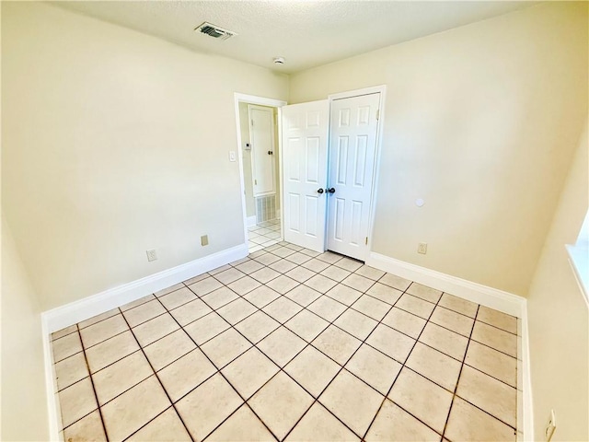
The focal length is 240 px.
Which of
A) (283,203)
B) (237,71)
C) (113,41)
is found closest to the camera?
(113,41)

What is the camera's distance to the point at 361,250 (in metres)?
3.06

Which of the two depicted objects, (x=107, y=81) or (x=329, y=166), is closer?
(x=107, y=81)

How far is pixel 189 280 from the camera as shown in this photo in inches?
107

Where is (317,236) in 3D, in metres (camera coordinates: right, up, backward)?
(0.32, -0.21, -3.38)

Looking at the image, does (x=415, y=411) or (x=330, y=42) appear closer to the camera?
(x=415, y=411)

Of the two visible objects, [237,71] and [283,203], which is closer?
[237,71]

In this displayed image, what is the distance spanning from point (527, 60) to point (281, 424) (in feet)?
9.55

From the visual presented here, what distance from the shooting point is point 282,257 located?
3.27 metres

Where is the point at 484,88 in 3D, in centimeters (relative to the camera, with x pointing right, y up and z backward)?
(153, 106, -194)

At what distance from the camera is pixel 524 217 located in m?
1.96

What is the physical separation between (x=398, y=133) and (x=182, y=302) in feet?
8.97

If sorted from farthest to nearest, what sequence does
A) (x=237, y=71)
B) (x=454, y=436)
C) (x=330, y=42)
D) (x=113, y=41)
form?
1. (x=237, y=71)
2. (x=330, y=42)
3. (x=113, y=41)
4. (x=454, y=436)

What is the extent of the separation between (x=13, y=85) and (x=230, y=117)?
1.65 m

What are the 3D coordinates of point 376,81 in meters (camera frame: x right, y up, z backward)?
(0.86, 1.45, -2.51)

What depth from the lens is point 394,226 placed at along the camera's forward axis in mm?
2705

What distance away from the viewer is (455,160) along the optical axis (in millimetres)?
2186

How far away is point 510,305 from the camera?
2113mm

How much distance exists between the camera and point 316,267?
9.80 ft

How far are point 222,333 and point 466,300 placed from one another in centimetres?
227

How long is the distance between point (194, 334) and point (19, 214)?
59.8 inches

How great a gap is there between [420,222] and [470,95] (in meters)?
1.19

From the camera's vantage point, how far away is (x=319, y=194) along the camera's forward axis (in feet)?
10.4
